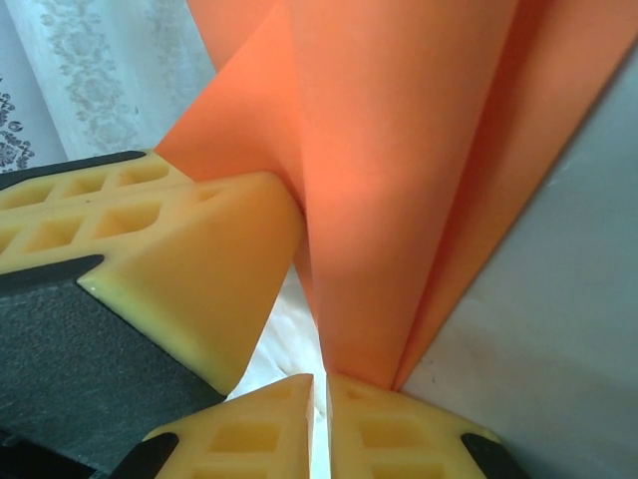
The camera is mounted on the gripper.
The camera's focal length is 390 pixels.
I want to know how far the surface at (204,172) is from the camera. Roughly is fine. Tell me briefly.
=> 3in, roughly.
Please determine how far apart the surface at (151,123) and the surface at (204,28) are. Roughly is fine. Tell me briefly.
=> They're about 3in apart.
does the surface at (151,123) sit closer to the lens than the surface at (241,276) does
=> No.
please estimate depth for the surface at (198,76)
Roughly is fine. Tell me briefly.
=> About 4in.
